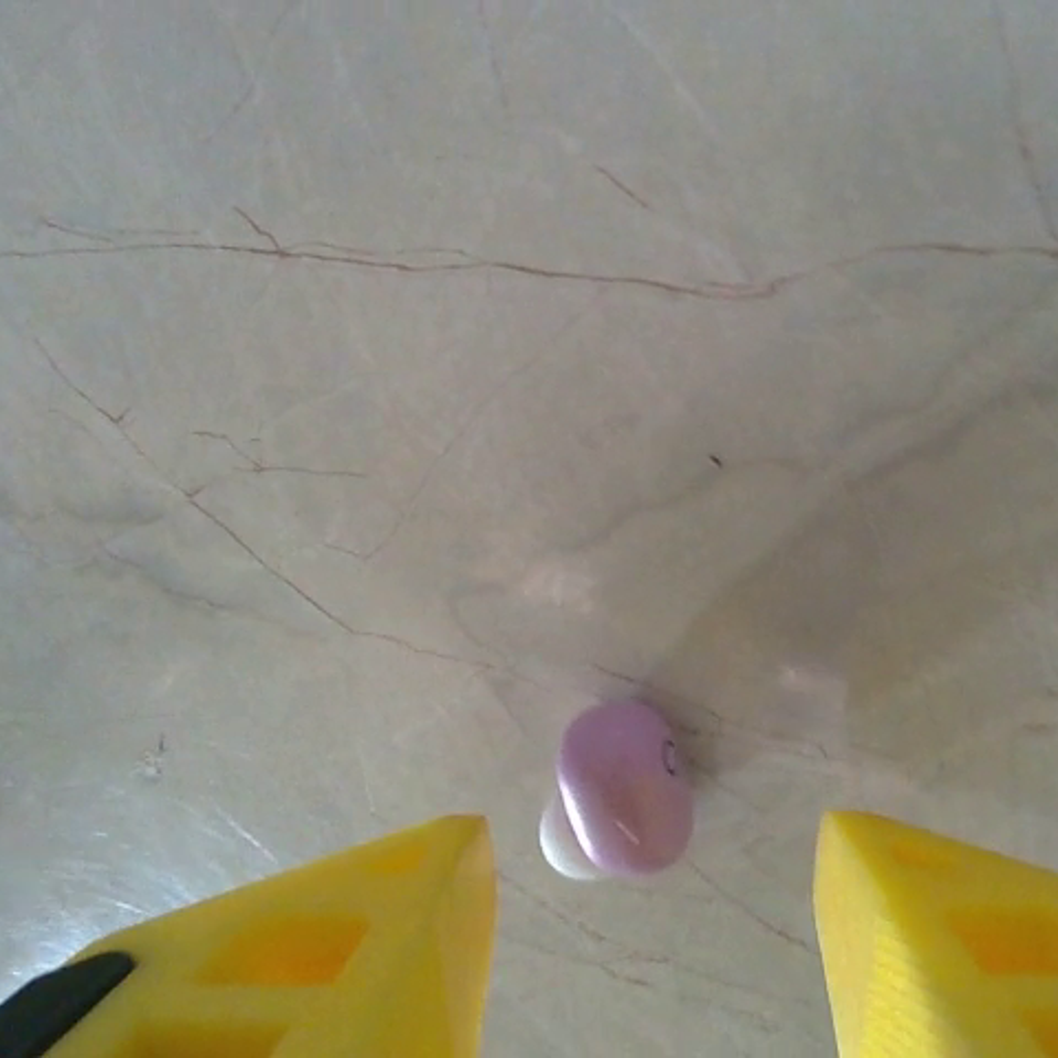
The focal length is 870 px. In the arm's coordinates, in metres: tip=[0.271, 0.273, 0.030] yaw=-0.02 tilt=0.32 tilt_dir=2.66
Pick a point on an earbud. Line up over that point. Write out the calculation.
Earbud: at (616, 821)
Going straight down, the gripper lands at: (676, 801)
Gap right in the image ≈ -0.007 m
Gap up in the image ≈ -0.002 m
Image right, in the arm's axes = (cos(yaw), sin(yaw)) = (cos(-0.02), sin(-0.02)) = (1.000, -0.020)
Image up, in the arm's axes = (-sin(yaw), cos(yaw)) = (0.020, 1.000)
Move = gap right × image right + gap up × image up = -0.007 × (1.000, -0.020) + (-0.002) × (0.020, 1.000) = (-0.007, -0.002) m
Target = tip + move = (0.271, 0.273) + (-0.007, -0.002) = (0.264, 0.271) m
Distance to move = √((-0.007)² + (-0.002)²) = 0.007 m
Lined up to begin with (within 0.02 m)? 0.007 < 0.02, so yes
